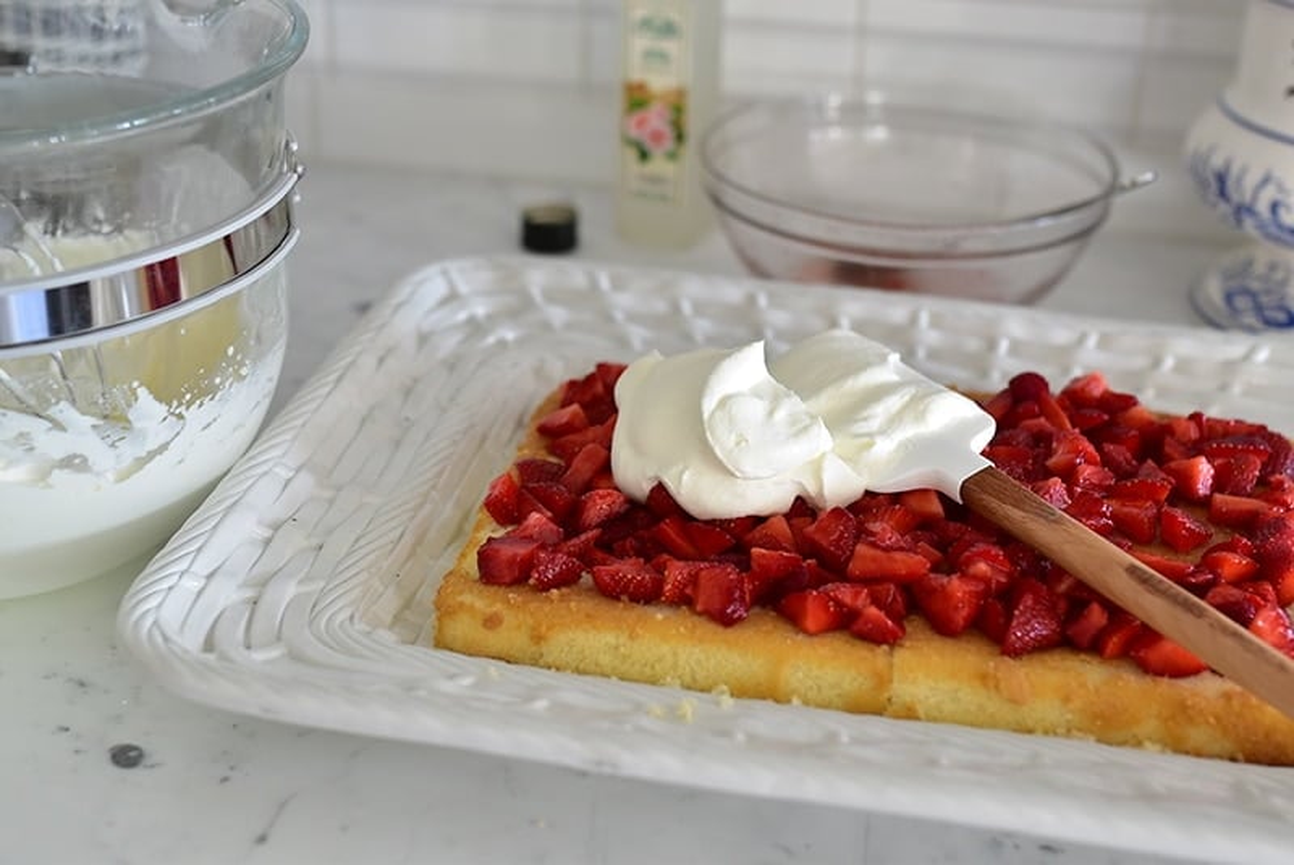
In real life, the bowl rim @ (904, 112) is about 20.2 cm long.
From the lens, the bowl rim @ (904, 112) is about 116.4 cm away.
By real-world size, the winner out of the glass mixing bowl @ (908, 194) and the whipped cream dollop is the glass mixing bowl.
Straight-line distance, the glass mixing bowl @ (908, 194) to the bowl rim @ (904, 112): 4.0 cm.
The glass mixing bowl @ (908, 194) is at a depth of 116.8 cm.
